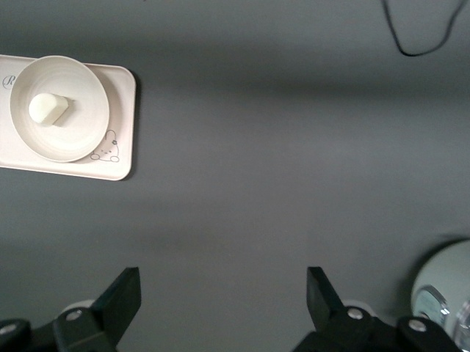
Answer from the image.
**Question:** For a 50 cm opening, is the plate narrow enough?
**Answer:** Yes.

